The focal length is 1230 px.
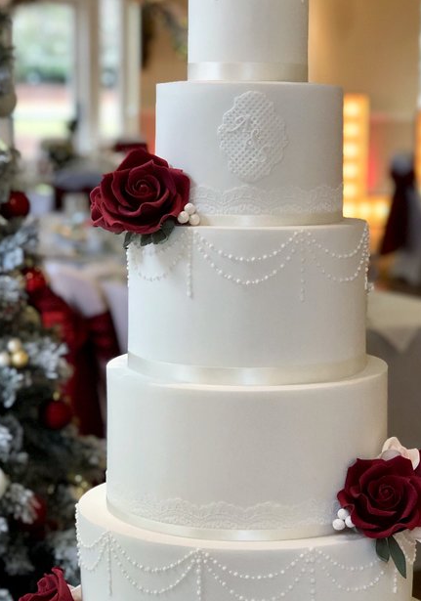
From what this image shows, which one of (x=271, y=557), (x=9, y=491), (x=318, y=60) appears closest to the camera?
(x=271, y=557)

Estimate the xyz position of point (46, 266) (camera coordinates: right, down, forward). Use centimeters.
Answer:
(-68, -14, 510)

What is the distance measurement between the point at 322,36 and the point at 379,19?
830mm

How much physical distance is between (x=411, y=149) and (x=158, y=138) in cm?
1242

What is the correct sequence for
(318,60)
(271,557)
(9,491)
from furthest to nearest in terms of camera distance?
(318,60) → (9,491) → (271,557)

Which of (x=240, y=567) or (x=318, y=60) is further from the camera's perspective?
(x=318, y=60)

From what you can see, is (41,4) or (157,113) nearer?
(157,113)

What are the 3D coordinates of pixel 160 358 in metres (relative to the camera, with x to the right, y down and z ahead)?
(-0.07, 0.08, 1.62)

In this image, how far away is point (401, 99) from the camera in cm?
1381

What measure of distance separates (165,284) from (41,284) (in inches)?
46.1

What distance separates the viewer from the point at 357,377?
162 cm

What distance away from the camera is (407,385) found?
12.7ft

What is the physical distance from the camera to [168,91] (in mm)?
1624

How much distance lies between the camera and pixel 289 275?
1574mm

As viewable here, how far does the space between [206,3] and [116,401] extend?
0.54 metres

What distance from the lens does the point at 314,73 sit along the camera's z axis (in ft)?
41.9

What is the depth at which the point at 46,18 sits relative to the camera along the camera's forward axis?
44.1ft

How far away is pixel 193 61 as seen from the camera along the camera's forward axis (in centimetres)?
166

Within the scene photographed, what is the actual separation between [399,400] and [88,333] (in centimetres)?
115

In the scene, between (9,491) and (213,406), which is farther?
(9,491)

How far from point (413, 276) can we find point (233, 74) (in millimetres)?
8484

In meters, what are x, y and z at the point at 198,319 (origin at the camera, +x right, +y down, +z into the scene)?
(-0.01, 0.02, 1.58)

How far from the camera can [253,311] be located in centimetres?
157
